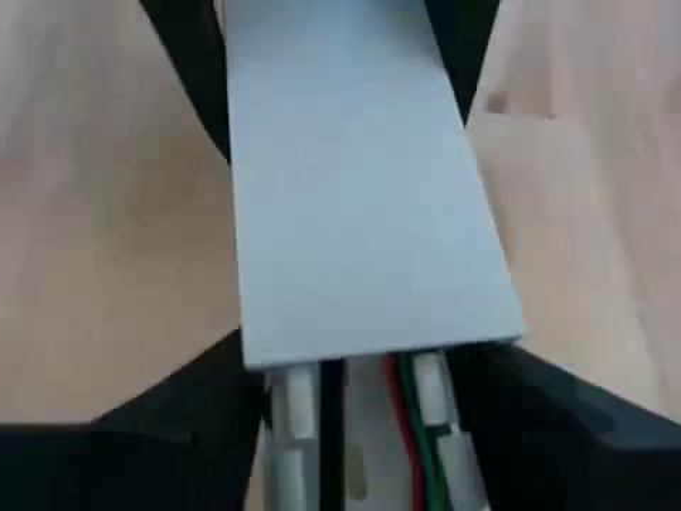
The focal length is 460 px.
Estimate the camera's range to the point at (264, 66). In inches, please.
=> 4.2 in
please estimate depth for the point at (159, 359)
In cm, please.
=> 12.3 cm
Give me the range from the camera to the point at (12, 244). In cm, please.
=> 12.5 cm
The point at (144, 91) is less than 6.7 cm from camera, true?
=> No
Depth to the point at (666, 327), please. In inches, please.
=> 6.5 in
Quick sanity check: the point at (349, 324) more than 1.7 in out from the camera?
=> Yes
